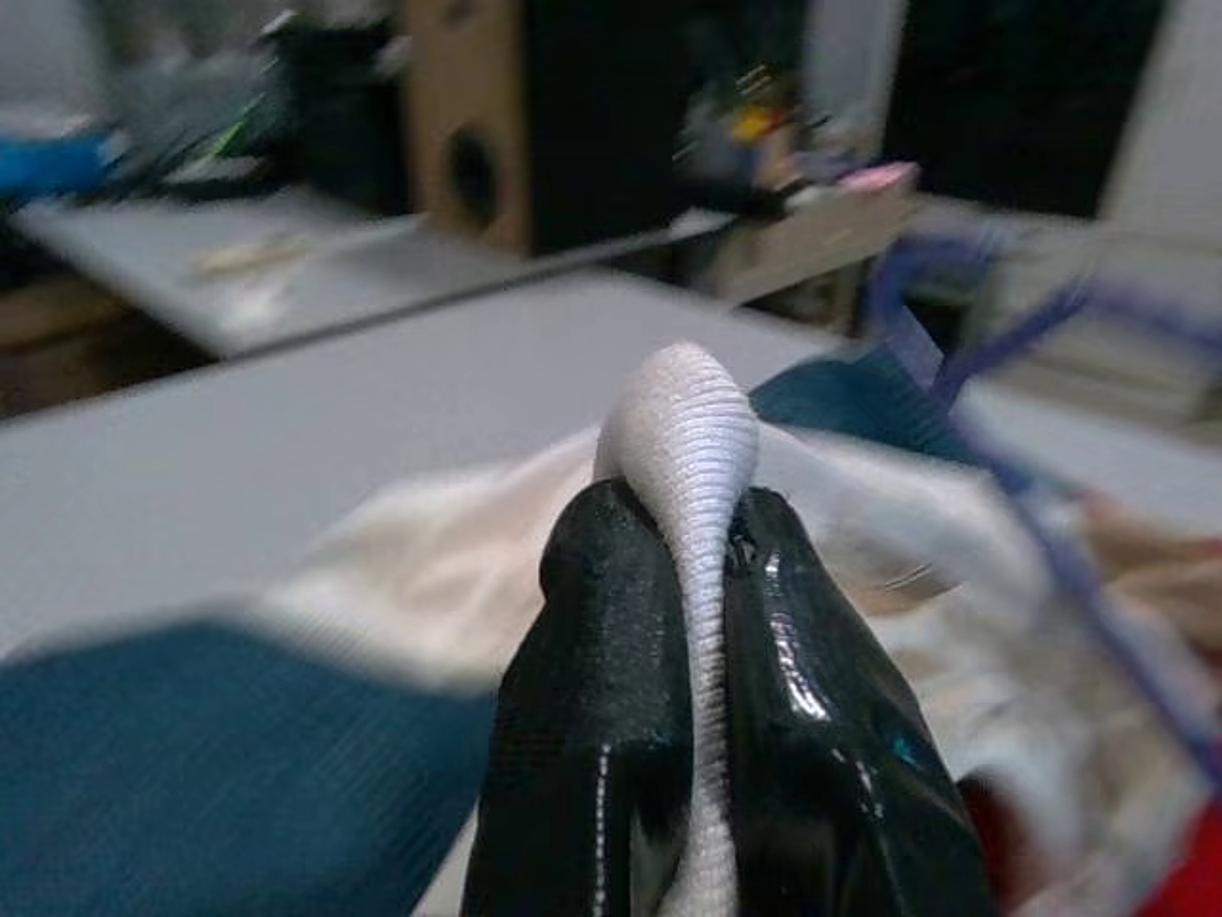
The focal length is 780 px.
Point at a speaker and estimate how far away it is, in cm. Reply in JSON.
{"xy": [545, 104], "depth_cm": 80.8}
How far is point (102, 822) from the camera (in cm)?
18.9
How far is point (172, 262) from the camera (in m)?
0.872
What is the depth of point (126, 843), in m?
0.186
